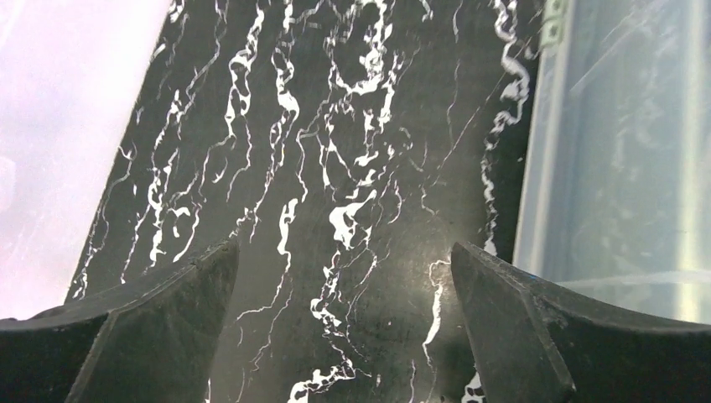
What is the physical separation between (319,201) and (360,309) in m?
0.102

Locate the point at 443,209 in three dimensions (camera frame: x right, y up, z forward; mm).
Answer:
(82, -4, 316)

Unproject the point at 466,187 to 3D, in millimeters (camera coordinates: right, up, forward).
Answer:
(103, 15, 318)

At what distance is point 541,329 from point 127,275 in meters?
0.370

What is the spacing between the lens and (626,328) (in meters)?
0.060

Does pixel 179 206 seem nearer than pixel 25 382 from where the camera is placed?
No

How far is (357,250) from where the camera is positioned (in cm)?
31.8

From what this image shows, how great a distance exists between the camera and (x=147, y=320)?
84 millimetres

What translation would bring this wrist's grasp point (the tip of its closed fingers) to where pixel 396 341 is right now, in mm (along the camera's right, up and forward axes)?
(41, -92, 144)

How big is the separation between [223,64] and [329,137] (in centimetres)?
15.4

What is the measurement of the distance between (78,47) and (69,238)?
0.192 meters

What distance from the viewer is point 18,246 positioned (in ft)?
1.100

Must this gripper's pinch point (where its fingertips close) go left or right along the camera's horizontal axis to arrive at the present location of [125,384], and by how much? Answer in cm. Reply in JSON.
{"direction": "left", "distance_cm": 4.5}

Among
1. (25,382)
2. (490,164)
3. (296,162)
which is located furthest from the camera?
(296,162)

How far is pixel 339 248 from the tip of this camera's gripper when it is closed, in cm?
17.3

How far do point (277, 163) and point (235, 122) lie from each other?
2.67 inches

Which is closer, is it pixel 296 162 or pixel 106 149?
pixel 296 162

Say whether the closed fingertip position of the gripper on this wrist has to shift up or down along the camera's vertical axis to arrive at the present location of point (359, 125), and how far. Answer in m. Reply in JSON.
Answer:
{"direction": "up", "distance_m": 0.094}

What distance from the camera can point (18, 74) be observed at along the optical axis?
31.4cm

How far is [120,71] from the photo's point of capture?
0.400 metres

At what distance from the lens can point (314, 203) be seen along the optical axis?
1.100 feet

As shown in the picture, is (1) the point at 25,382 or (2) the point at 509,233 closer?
(1) the point at 25,382

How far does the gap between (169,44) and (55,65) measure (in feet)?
0.378

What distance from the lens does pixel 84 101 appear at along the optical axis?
14.75 inches

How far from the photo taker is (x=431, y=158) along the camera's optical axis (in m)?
0.330

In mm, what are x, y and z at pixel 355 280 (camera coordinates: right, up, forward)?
(5, -64, 311)

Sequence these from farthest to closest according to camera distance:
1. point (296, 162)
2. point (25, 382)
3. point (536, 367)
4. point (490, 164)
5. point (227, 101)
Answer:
point (227, 101), point (296, 162), point (490, 164), point (536, 367), point (25, 382)
